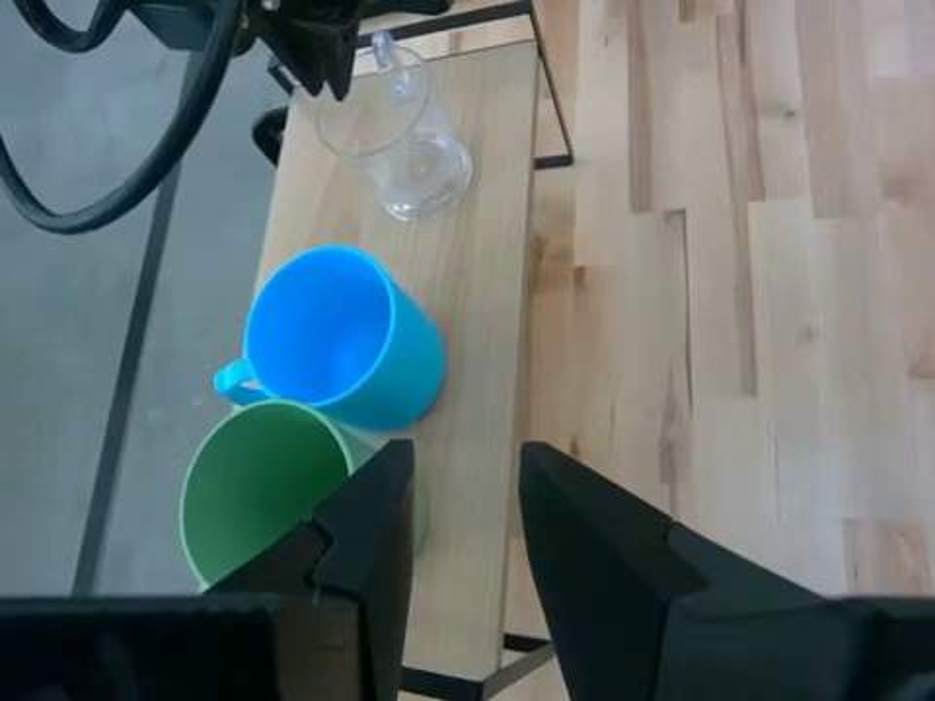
### Estimate the gripper-frame move that brings the fingertips to the green tumbler at (269, 516). Use a full sentence.
The fingertips will meet the green tumbler at (269, 516) after a gripper-frame move of 0.082 meters left, 0.127 meters down and 0.174 meters forward.

